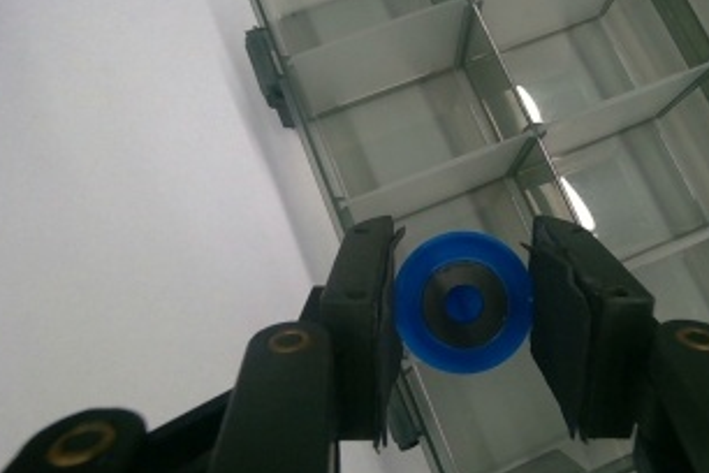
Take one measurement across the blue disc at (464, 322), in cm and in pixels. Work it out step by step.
True span ≈ 2.4 cm
Endpoints: (464, 233), (464, 372)
Span in pixels = 372 - 233 = 139 px
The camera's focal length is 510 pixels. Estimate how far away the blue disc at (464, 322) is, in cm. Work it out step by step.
Distance = focal length × true span / span in pixels = 510 × 2.4 / 139 = 8.8 cm
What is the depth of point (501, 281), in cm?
8.7
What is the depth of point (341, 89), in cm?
18.2
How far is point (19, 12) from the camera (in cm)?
20.1
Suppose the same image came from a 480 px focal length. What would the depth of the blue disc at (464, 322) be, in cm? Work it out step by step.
Distance = focal length × true span / span in pixels = 480 × 2.4 / 139 = 8.3 cm
